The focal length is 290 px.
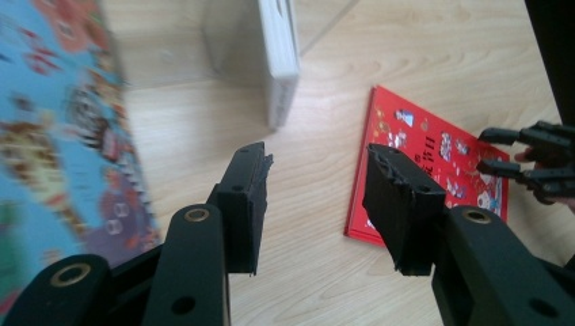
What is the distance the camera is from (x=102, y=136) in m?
0.19

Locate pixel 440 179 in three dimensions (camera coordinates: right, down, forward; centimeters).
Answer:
(18.7, 2.1, 35.5)

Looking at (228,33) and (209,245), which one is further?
(228,33)

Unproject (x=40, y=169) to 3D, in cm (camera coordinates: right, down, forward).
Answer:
(-11.0, 0.3, 13.0)

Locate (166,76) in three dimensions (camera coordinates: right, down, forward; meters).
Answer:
(-0.104, -0.074, 0.254)

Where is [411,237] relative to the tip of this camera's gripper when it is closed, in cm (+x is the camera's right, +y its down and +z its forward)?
(2.2, 1.3, -3.5)

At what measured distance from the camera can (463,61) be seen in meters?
0.43

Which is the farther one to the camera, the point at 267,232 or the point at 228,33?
the point at 267,232

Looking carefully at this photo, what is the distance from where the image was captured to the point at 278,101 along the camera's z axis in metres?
0.20

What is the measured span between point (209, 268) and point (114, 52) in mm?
250

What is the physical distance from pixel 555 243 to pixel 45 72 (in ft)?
2.08

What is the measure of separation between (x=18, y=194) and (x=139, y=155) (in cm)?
12.3

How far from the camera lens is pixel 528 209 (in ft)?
1.41

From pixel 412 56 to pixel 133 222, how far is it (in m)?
0.38

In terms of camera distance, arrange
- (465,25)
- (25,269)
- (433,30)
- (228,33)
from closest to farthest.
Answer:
(25,269)
(228,33)
(433,30)
(465,25)

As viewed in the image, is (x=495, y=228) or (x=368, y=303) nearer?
(x=495, y=228)

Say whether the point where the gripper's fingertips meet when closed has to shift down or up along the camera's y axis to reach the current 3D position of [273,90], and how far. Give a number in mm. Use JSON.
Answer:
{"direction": "up", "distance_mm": 51}

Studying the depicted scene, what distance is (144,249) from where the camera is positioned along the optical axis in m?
0.20

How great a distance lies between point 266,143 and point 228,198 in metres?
0.21

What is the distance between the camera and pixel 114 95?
221 millimetres

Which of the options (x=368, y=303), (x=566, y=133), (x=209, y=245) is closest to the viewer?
(x=209, y=245)

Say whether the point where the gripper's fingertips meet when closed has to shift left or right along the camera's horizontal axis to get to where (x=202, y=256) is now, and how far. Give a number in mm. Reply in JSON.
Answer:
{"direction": "left", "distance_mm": 27}

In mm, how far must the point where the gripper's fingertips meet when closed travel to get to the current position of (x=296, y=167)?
180

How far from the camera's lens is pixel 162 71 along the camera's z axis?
25.3cm

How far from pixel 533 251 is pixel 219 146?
0.47 meters

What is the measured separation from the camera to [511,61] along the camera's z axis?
480 millimetres

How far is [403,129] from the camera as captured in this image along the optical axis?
343 millimetres
